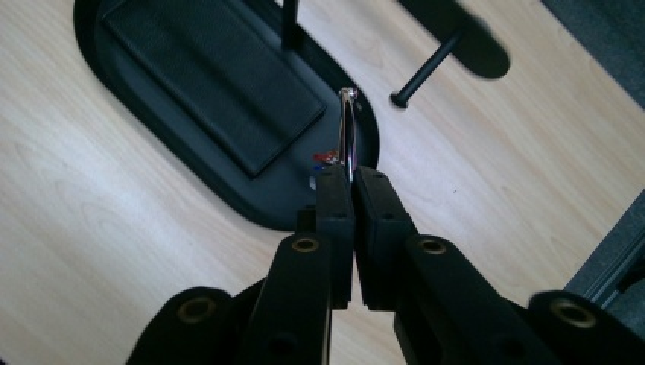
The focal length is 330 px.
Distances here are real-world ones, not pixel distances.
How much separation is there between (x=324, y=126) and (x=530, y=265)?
25.8cm

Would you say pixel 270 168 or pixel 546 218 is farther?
pixel 546 218

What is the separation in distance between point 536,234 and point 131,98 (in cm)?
41.9

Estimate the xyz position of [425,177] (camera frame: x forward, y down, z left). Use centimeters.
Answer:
(33.1, -0.5, -10.3)

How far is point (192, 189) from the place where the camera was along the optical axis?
0.304 metres

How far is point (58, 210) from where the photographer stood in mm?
290

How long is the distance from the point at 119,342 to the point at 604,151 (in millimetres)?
522

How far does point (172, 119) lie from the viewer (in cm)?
30.1

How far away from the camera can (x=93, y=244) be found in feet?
0.961

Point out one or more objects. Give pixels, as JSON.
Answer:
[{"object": "shiny silver metal ring", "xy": [347, 130]}]

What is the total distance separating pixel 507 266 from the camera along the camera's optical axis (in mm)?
340

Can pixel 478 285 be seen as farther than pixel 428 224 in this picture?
No

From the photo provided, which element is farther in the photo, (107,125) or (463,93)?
(463,93)

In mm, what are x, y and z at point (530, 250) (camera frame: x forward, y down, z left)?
(343, 71, -218)

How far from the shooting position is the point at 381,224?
0.079 metres

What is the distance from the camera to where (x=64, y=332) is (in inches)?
11.38

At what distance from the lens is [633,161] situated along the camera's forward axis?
1.175ft
